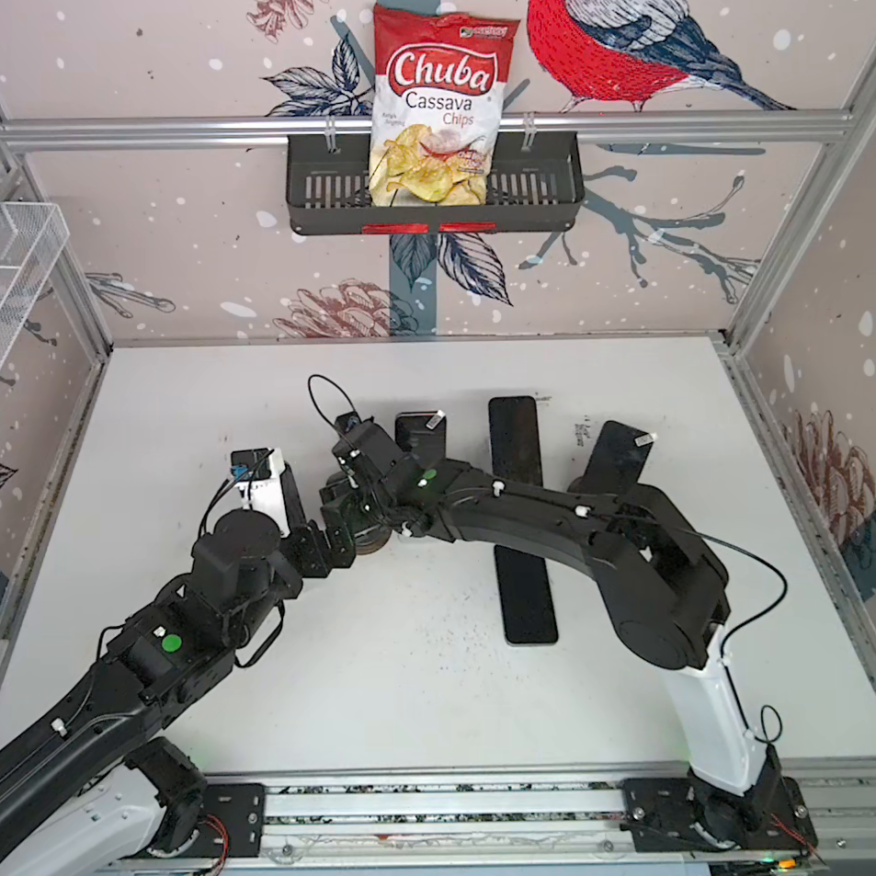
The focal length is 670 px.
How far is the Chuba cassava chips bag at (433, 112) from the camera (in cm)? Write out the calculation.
Endpoints: (369, 106), (497, 117)
True size ≈ 16.7 cm
Apparent size = sqrt((497 - 369)^2 + (117 - 106)^2) = 128 px
Distance = focal length * true size / apparent size = 670 * 16.7 / 128 = 87.4 cm
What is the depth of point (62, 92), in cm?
91.9
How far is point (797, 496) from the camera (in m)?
1.064
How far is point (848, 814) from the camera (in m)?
0.759
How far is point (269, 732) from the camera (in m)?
0.816
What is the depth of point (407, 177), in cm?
89.4
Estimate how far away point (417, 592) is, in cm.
92.3
